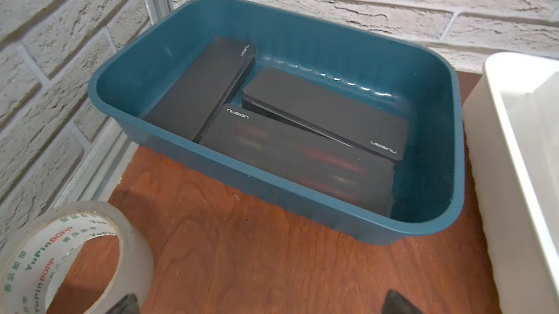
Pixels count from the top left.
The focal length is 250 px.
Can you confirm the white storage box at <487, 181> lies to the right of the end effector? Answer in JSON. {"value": true}
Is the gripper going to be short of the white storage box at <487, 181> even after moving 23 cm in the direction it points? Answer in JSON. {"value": false}
